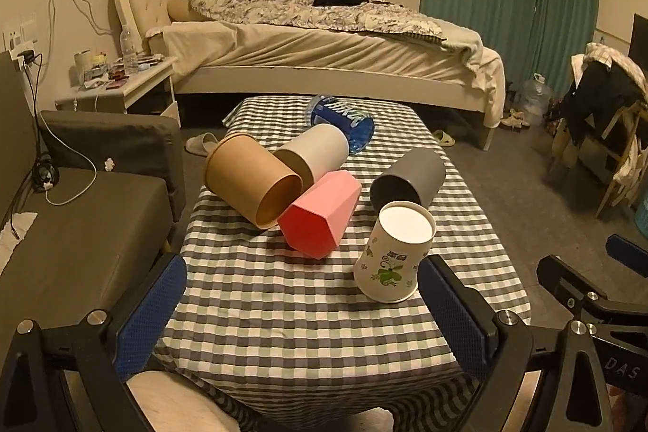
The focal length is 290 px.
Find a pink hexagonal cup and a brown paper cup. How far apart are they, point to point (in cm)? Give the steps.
Pink hexagonal cup: at (313, 225), depth ≈ 27.8 cm
Brown paper cup: at (242, 172), depth ≈ 30.4 cm
Offset in the image plane ≈ 9.0 cm
Depth offset = 30.4 − 27.8 = 2.6 cm
Straight-line distance = √(offset in the image plane² + depth offset²) = √(9.0² + 2.6²) = 9.4 cm
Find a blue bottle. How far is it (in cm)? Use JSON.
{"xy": [347, 118], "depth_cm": 44.0}
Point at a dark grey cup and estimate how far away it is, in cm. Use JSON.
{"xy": [416, 176], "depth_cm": 31.6}
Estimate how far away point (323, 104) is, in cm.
47.4
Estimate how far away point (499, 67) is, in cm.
125.1
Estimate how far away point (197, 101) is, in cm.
167.7
